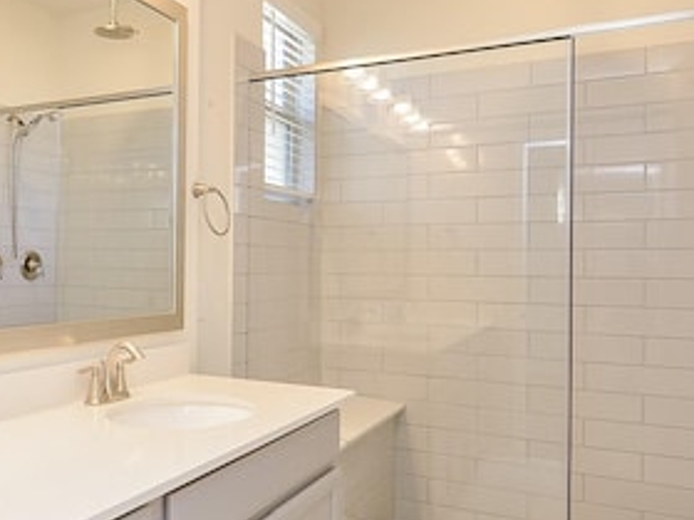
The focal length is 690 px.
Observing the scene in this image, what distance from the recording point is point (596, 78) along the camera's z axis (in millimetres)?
3086

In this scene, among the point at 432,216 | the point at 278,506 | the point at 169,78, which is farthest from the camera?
the point at 432,216

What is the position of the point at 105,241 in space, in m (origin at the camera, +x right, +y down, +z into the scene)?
(-0.69, -0.05, 1.86)

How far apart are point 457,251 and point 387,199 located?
38 cm

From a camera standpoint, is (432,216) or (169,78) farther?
(432,216)

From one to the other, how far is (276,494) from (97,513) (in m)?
0.67

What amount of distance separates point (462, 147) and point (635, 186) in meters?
0.68

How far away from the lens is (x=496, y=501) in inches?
115

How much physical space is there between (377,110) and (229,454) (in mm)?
2188

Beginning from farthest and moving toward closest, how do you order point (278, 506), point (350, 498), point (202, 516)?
point (350, 498), point (278, 506), point (202, 516)

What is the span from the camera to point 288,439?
1.59 m

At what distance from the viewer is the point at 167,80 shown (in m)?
2.11

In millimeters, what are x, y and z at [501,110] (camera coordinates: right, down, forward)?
(604, -617, 3085)

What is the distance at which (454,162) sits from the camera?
3115 millimetres

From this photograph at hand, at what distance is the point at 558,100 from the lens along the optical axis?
3016 mm

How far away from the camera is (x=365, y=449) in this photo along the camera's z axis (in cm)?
277

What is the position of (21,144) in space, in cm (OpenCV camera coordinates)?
(-79, -28, 155)

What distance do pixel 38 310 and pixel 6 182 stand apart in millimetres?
325

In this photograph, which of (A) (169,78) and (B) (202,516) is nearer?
(B) (202,516)

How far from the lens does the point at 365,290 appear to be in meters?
3.17

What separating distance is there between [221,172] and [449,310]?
1.19 meters

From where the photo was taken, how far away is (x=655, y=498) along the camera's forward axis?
296 cm

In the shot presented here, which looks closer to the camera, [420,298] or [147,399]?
[147,399]
